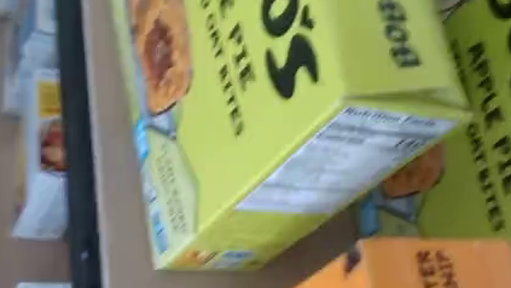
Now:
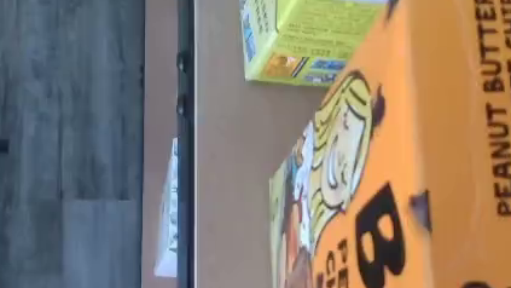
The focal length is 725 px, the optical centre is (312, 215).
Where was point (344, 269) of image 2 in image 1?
out of view
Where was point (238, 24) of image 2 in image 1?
[142, 215]
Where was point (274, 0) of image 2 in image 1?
[194, 207]
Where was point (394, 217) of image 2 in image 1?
out of view
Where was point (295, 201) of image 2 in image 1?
out of view
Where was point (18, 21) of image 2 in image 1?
out of view
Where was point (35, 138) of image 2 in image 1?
out of view
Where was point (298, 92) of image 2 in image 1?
[205, 277]
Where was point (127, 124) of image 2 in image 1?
out of view
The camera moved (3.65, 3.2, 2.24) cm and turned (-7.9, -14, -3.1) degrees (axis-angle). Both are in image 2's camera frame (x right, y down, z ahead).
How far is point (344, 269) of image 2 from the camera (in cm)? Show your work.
Match in image 1: out of view, so can't triangulate
Depth by eye ≈ 17.1 cm
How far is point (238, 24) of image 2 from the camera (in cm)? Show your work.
Match in image 1: (142, 215)
Lens distortion: small
Corrected for the turn = (142, 215) rotated by (7.9, 14, 3.1) degrees = (325, 111)
Parallax in x = 325 − 238 = 87 px
Pixels from centre = 325 − 312 = 13 px
Depth = (focal length × move right − pixels from centre × move ahead) / parallax = (725 × 3.65 − 13 × 2.24) / 87 = (2646.25 − 29.12) / 87 = 2617.13 / 87 = 30.1 cm
